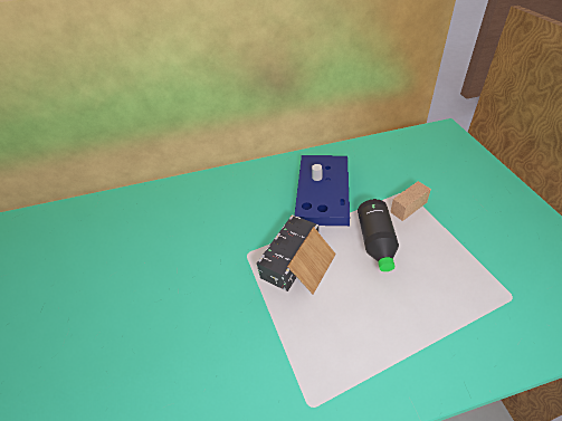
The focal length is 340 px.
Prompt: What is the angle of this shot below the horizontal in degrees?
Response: 47

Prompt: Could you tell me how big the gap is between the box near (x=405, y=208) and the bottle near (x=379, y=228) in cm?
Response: 2.1

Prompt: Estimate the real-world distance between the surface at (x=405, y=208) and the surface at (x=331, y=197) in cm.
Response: 16.7

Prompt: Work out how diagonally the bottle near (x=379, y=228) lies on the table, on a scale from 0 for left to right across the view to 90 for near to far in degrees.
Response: 90

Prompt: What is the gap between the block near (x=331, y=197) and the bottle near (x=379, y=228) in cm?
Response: 1.7

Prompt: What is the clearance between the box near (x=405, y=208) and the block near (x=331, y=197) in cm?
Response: 9.5

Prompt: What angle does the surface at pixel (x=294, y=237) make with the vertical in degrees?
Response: 90

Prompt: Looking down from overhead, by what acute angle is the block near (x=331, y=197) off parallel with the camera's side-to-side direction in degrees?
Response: 83

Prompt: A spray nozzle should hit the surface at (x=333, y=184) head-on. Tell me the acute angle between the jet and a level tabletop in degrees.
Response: 88

